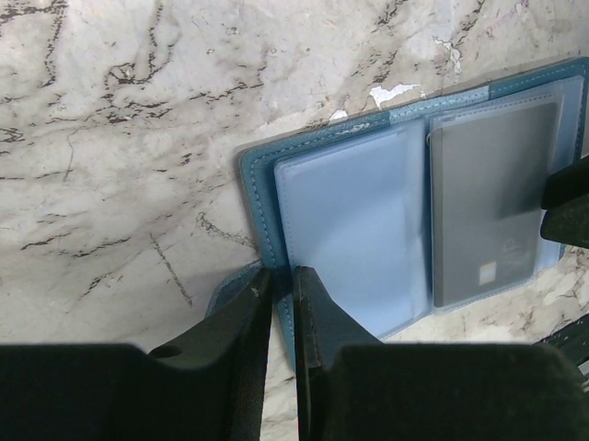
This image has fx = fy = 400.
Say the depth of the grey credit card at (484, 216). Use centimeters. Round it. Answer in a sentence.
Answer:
Seen from the camera, the grey credit card at (484, 216) lies at a depth of 17cm.
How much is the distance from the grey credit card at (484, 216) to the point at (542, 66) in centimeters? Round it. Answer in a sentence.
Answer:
The distance from the grey credit card at (484, 216) to the point at (542, 66) is 7cm.
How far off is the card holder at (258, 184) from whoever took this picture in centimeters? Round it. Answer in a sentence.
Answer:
The card holder at (258, 184) is at a depth of 14cm.
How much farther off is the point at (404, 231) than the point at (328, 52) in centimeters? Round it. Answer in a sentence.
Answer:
The camera's distance to the point at (404, 231) is greater than its distance to the point at (328, 52) by 3cm.
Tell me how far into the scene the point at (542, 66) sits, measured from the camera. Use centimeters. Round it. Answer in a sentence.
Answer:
The camera depth at the point at (542, 66) is 17cm.
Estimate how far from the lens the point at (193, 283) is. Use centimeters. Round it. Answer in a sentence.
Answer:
The point at (193, 283) appears at a camera distance of 14cm.
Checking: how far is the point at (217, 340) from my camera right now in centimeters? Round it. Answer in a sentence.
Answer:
The point at (217, 340) sits 8cm from the camera.
